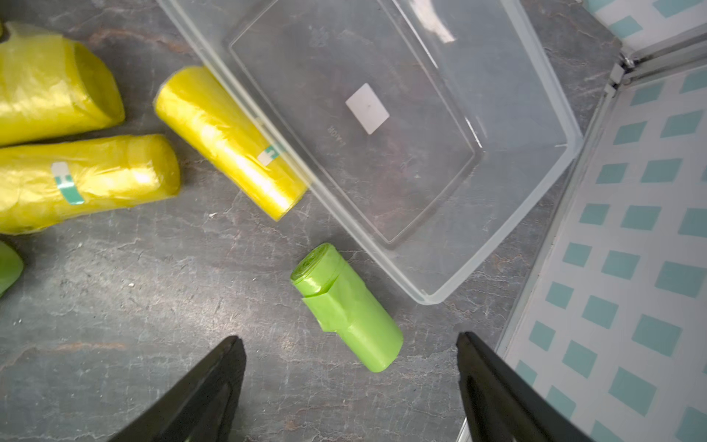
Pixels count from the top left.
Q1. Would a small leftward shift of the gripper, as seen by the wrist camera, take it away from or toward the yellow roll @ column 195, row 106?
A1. toward

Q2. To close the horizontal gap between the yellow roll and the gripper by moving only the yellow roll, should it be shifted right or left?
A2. right

